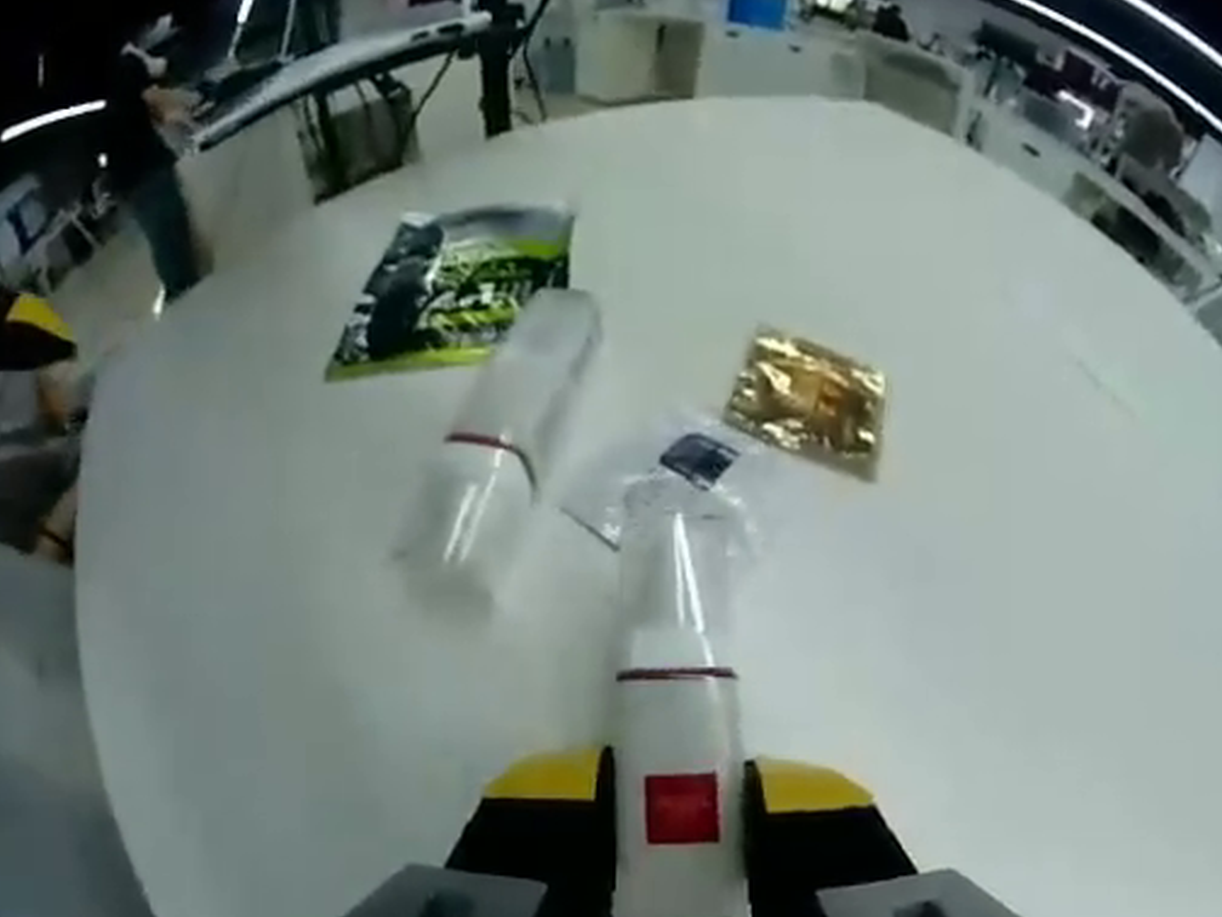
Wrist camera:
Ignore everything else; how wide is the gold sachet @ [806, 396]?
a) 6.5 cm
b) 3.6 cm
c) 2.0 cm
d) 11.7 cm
a
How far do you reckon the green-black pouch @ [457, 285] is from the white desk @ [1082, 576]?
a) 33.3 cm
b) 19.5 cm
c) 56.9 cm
a
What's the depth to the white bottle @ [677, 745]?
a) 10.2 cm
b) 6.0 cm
a
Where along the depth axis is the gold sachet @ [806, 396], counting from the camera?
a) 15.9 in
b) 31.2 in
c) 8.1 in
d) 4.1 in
c
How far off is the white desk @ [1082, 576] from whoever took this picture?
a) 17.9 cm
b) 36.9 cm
a
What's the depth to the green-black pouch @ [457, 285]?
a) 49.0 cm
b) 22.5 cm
b
